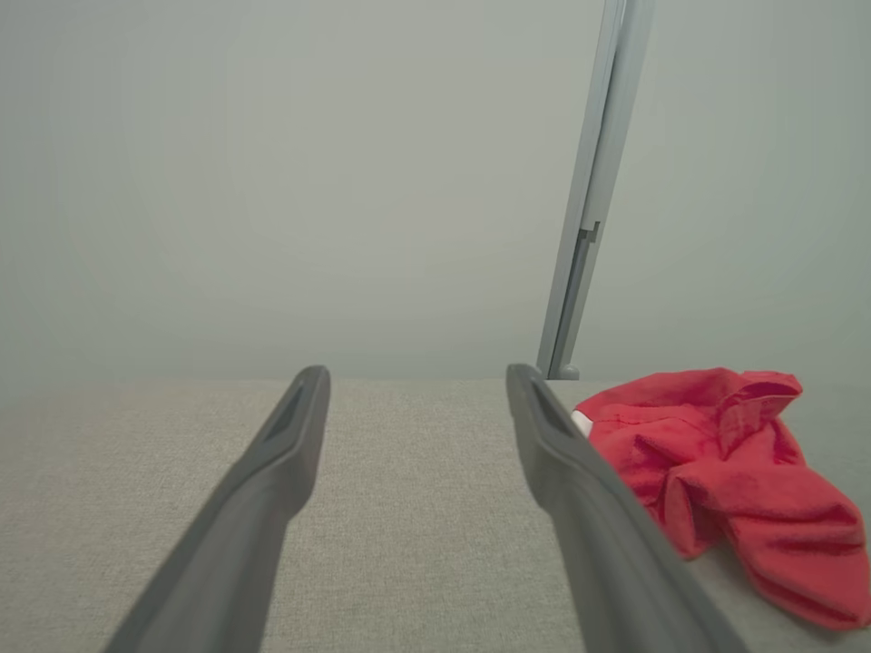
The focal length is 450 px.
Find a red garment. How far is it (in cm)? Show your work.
Position in the image: (693, 441)
Edges: (676, 372), (787, 609)
Apparent size = √((787 - 676)² + (609 - 372)²) = 262 px
Actual size ≈ 15.6 cm
Depth = focal length · actual size / apparent size = 450 · 15.6 / 262 = 26.8 cm
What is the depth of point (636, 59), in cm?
62.0
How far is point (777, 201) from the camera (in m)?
0.729
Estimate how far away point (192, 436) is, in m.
0.348
